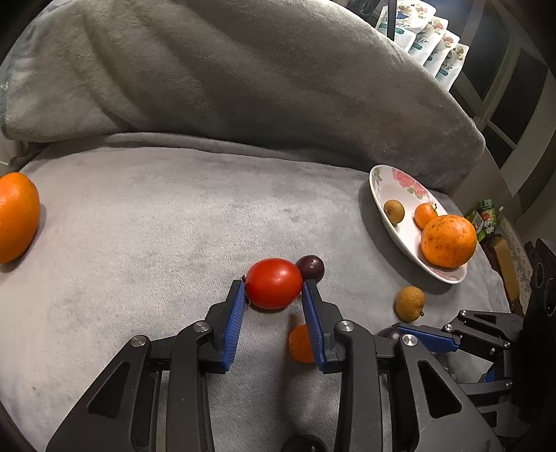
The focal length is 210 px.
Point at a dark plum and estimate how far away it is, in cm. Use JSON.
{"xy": [311, 267], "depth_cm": 13.5}
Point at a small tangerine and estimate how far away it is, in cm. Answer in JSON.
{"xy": [301, 344], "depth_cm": 10.5}
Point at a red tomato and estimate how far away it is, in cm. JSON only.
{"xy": [274, 283], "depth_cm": 11.3}
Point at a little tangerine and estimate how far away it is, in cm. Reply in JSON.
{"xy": [423, 214], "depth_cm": 22.9}
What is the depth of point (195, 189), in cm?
17.0
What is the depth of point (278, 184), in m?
0.206
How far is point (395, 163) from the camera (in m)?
0.292
